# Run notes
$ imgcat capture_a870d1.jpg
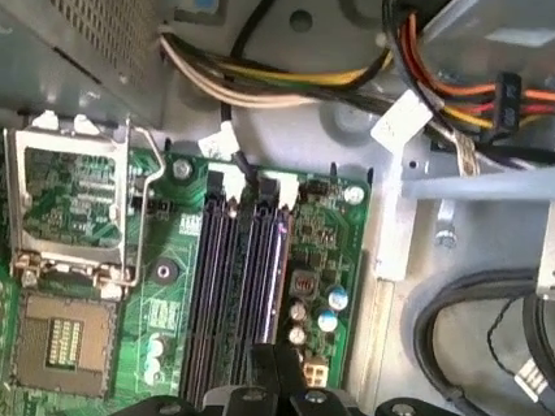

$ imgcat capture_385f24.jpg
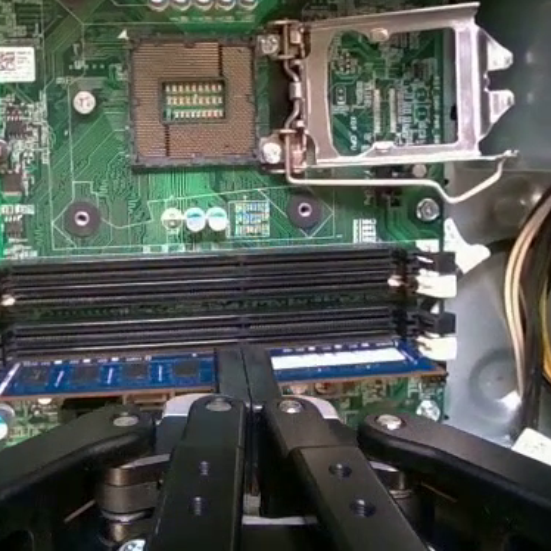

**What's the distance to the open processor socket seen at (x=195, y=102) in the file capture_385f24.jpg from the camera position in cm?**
19.4 cm.

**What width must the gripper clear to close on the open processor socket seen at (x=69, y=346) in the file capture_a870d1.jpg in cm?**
4.1 cm, roughly.

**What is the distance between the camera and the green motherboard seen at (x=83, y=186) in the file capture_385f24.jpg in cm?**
Estimated at 19.4 cm.

